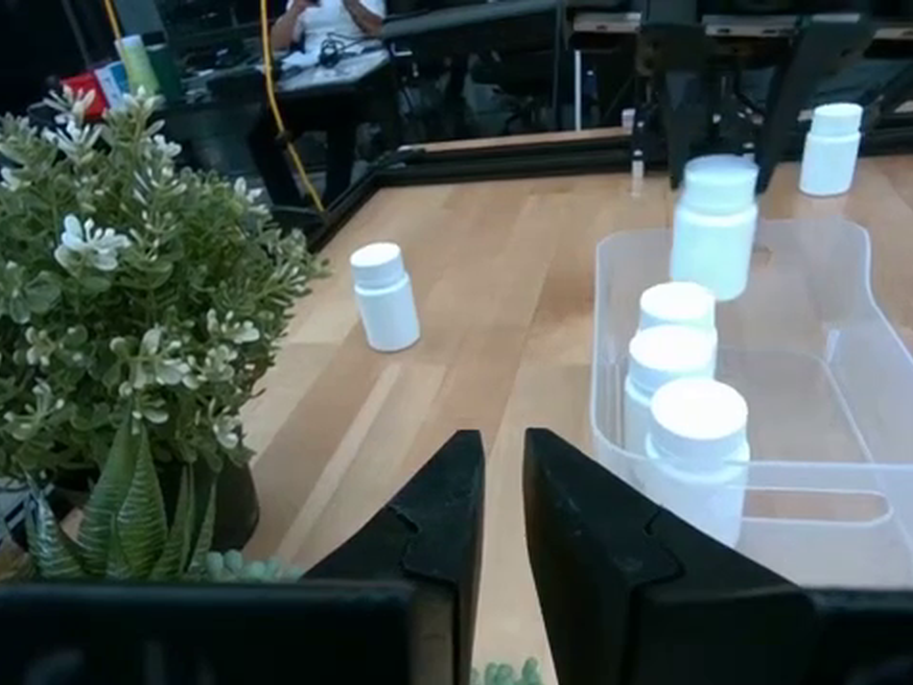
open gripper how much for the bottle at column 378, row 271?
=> Approximately 4.0 cm.
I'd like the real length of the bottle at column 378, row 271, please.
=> Approximately 7.8 cm.
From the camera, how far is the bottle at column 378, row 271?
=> Approximately 43.3 cm.
